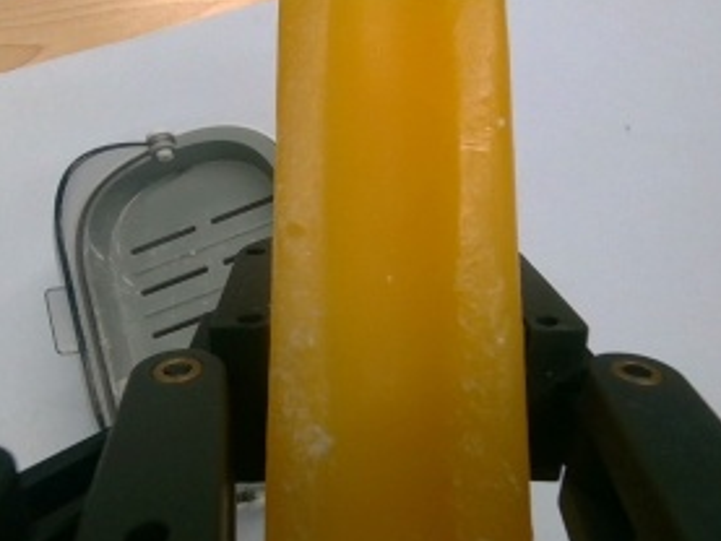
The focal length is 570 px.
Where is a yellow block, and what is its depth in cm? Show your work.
Pixel: (396, 472)
Endpoints: (274, 296), (519, 296)
Size in the image = 519 - 274 = 245 px
True size ≈ 3.2 cm
Depth = focal length * true size / size in the image = 570 * 3.2 / 245 = 7.4 cm
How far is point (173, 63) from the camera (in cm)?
26.1
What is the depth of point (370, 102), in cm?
7.6
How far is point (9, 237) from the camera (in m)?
0.228
